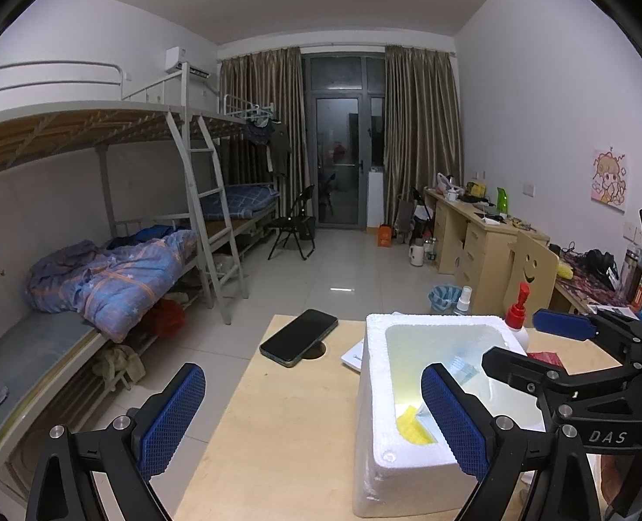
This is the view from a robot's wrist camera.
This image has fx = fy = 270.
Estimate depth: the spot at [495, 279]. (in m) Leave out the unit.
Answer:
1.54
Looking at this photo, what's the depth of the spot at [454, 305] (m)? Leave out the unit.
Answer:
1.53
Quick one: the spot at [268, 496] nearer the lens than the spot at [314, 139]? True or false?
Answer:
true
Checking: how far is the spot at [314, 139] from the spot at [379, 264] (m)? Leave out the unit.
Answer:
1.99
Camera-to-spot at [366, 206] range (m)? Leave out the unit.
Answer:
3.68
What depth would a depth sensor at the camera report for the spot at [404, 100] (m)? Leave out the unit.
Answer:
2.97
